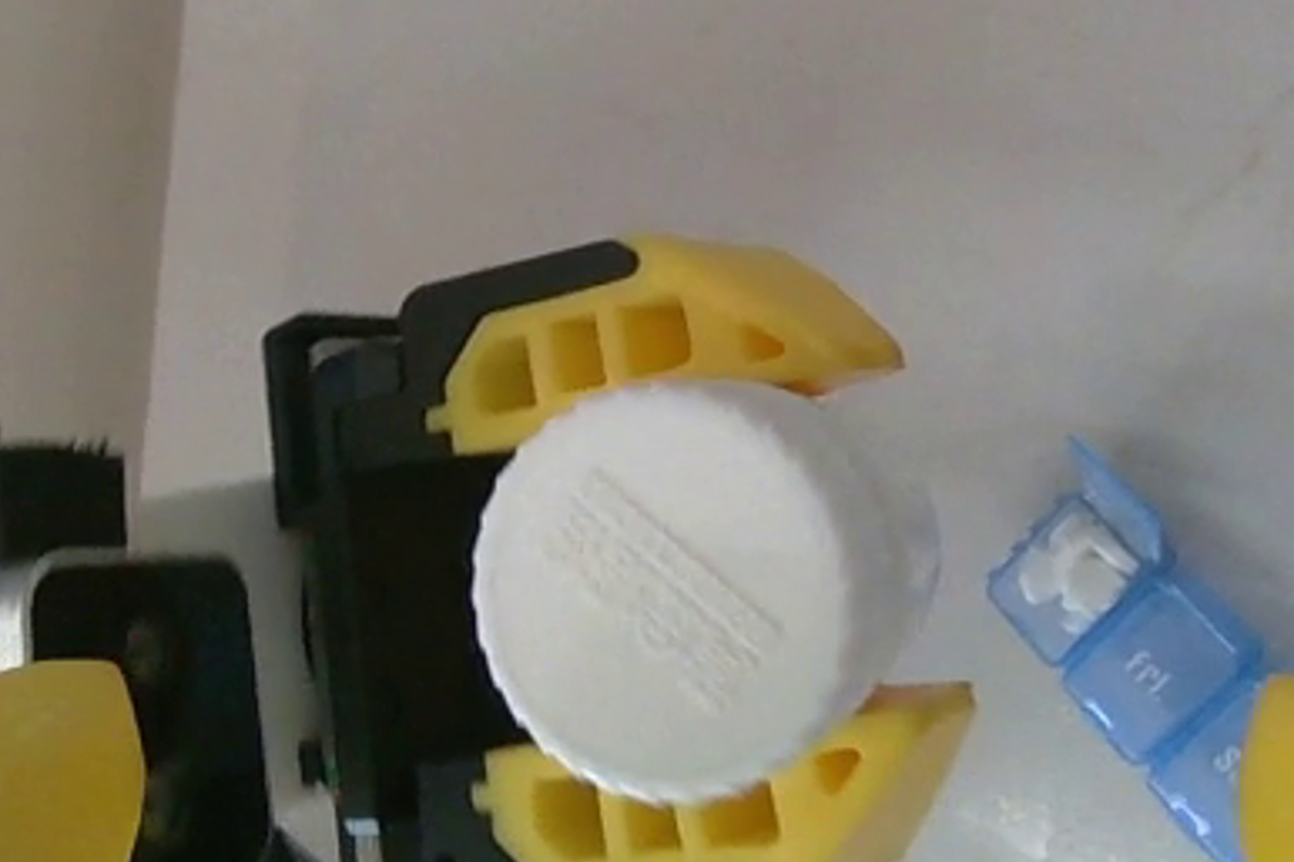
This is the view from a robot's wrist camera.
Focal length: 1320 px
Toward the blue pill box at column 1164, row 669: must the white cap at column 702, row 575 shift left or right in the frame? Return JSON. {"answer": "right"}
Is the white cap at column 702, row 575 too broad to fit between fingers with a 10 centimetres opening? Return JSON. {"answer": false}
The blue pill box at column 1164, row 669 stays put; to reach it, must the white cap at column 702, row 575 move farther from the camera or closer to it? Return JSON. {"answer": "farther"}
